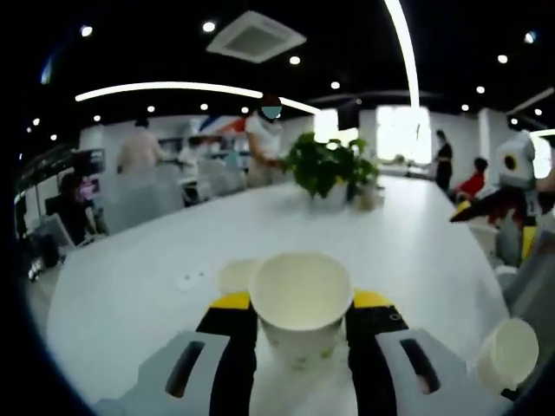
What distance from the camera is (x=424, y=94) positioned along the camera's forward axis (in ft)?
9.873

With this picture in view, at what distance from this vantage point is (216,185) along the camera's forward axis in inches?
94.65

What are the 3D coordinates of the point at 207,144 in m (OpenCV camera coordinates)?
(-2.515, -1.944, 4.515)

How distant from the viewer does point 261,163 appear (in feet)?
4.485

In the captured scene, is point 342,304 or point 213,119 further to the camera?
point 213,119

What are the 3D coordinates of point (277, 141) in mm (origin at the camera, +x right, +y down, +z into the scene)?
(-164, -617, 1506)

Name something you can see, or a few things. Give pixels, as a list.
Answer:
- white tabletop (130, 287)
- upright paper cup (301, 304)

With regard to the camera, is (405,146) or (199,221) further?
(405,146)

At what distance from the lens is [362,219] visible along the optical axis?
1.995ft

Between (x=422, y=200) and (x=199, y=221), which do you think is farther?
(x=422, y=200)

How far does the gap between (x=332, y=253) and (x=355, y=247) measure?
0.066 metres

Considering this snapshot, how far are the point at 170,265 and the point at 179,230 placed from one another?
9.63 inches

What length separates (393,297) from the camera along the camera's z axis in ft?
0.838

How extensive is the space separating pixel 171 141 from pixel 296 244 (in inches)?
195.42

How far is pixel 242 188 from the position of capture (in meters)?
2.650

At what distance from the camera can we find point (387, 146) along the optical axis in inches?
178.91

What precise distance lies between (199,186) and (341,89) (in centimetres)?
440.9

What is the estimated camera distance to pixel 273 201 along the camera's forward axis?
0.900m
